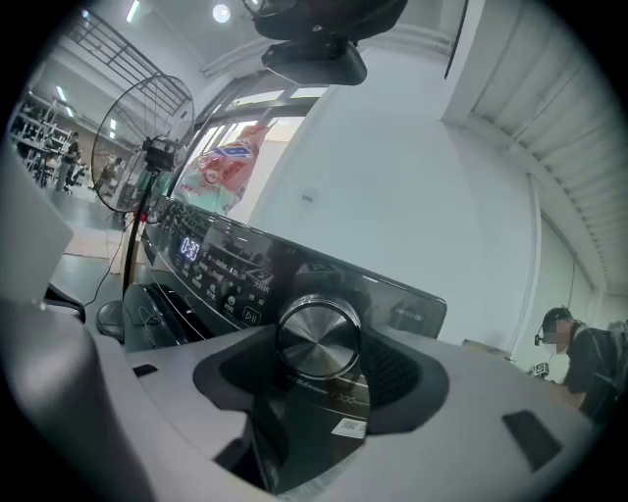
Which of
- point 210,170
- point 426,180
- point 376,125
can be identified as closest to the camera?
point 210,170

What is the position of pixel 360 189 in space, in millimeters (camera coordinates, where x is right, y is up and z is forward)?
(309, 444, 982)

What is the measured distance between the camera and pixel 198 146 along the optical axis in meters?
2.163

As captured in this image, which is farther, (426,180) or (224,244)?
(426,180)

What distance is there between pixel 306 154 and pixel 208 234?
4.155 feet

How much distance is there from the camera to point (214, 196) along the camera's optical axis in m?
0.242

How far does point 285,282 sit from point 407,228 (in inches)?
39.69

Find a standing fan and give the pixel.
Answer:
(147, 148)

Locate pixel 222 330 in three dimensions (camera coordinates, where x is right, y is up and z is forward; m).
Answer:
(-0.087, -0.072, 0.114)

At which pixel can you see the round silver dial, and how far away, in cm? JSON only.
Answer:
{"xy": [318, 338], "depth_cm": 9.2}

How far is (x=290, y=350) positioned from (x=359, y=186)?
1092 millimetres

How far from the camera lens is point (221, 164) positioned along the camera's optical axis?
9.64 inches

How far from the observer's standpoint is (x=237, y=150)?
0.273 meters

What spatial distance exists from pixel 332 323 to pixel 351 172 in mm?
1151

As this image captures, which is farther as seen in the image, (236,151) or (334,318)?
(236,151)

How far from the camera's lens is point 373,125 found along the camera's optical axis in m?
1.027

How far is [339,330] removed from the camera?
0.092 metres

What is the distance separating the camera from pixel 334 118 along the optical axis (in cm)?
111.7

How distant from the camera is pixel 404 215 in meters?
0.898
